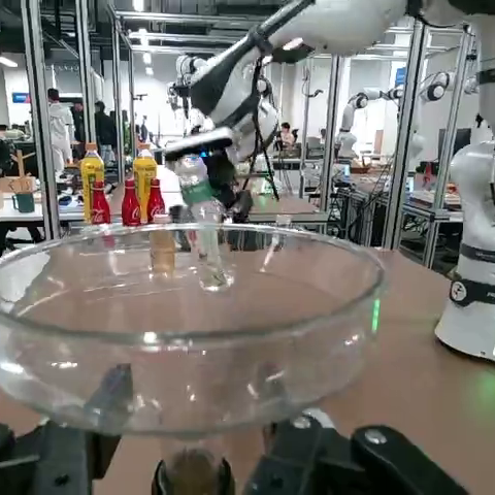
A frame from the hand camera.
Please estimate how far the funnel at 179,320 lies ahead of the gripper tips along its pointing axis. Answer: 26 millimeters
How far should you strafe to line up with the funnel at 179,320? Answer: Left by 9 millimeters
